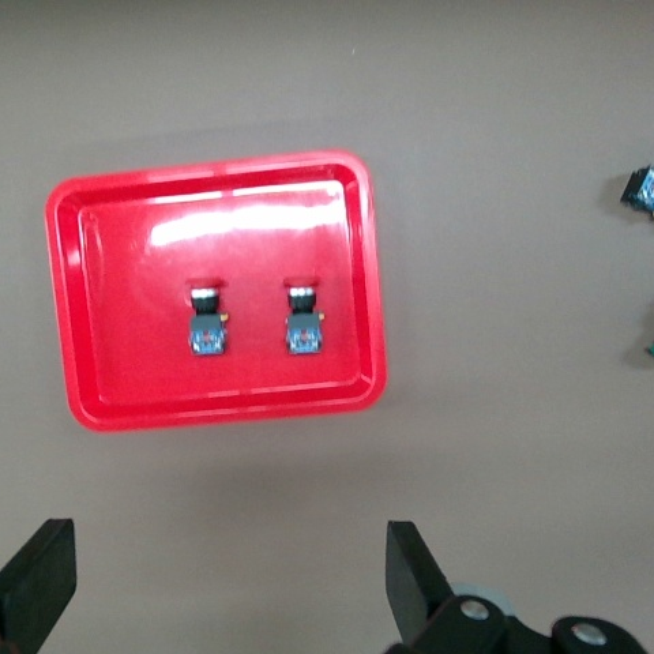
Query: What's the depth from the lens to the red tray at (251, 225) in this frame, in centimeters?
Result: 55 centimeters.
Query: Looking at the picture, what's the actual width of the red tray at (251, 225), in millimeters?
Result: 329 millimeters.
